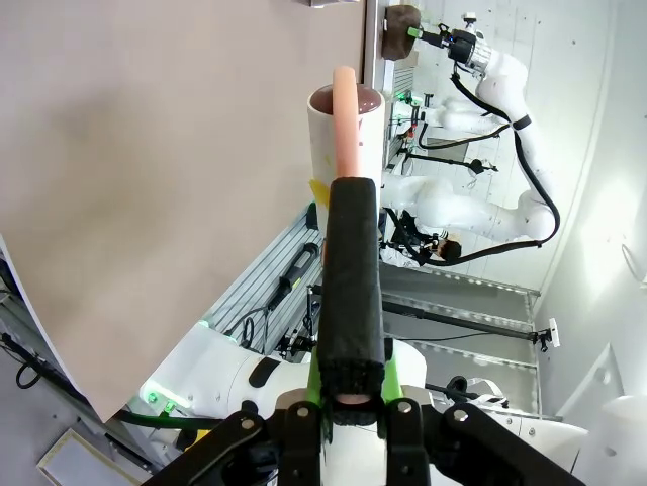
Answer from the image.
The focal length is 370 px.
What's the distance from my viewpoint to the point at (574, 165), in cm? 327cm
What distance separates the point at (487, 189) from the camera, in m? 3.63m
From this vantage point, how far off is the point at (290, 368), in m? 0.51m
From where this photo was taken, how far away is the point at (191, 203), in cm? 33cm
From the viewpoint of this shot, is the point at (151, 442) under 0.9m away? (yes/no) Yes
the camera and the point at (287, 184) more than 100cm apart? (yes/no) No
